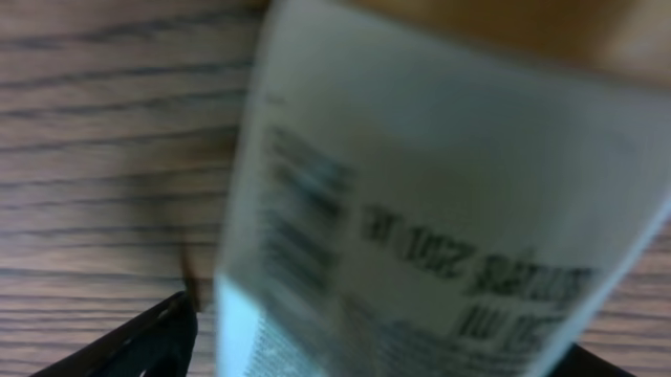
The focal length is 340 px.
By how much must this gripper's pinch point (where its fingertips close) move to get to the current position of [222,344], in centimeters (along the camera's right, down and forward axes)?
(-3.3, 1.3, 0.9)

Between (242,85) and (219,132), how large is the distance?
1.2cm

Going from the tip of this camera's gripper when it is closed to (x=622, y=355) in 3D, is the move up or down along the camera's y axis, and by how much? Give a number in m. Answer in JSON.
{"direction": "down", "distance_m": 0.019}

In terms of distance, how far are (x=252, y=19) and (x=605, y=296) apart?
0.12 metres

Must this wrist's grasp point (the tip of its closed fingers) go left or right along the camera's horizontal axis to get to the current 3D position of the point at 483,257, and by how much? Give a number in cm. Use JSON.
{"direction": "right", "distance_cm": 3.1}

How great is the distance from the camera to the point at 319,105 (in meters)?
0.07

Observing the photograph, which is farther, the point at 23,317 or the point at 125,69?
the point at 23,317

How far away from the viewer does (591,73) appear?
0.223 ft

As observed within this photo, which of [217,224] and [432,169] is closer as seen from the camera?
[432,169]

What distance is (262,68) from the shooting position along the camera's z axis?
7.1 cm

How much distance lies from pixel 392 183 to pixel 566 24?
0.04 m

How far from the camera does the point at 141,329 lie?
7.0cm

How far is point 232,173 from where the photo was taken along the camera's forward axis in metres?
0.08

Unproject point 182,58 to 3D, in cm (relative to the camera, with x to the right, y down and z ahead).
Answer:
(-3.1, -2.7, 7.1)

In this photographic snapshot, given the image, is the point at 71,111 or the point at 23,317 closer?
the point at 71,111

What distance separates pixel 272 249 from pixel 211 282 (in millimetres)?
28

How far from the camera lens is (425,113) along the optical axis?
6.7cm

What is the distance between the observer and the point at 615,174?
2.81 inches

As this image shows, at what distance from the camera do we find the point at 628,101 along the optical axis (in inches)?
2.71

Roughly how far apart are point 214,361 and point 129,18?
10.3 centimetres

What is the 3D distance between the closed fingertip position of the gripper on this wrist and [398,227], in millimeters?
38

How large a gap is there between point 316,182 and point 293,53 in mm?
27

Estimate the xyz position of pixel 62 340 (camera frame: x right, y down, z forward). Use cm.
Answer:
(-8.9, 5.1, 11.1)

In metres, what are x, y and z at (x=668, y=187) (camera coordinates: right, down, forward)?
(0.077, 0.000, 0.077)

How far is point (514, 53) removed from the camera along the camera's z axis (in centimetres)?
6.6
